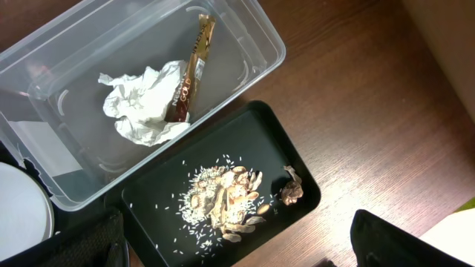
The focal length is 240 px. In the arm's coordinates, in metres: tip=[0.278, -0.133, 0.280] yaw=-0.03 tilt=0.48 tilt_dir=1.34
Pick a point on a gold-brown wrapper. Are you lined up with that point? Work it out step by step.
Gold-brown wrapper: at (185, 93)
Going straight down, the gripper lands at: (216, 162)
Offset right in the picture ≈ -0.044 m
Offset up in the picture ≈ 0.099 m
Picture right, in the arm's axes = (cos(yaw), sin(yaw)) = (cos(-0.03), sin(-0.03)) = (1.000, -0.030)
Picture up, in the arm's axes = (-sin(yaw), cos(yaw)) = (0.030, 1.000)
Move = offset right × picture right + offset up × picture up = -0.044 × (1.000, -0.030) + 0.099 × (0.030, 1.000) = (-0.041, 0.100) m
Goal = tip + move = (0.278, -0.133) + (-0.041, 0.100) = (0.237, -0.033) m
Distance to move = √((-0.041)² + 0.100²) = 0.108 m
Lined up (within 0.02 m)? 0.108 ≥ 0.02, so no
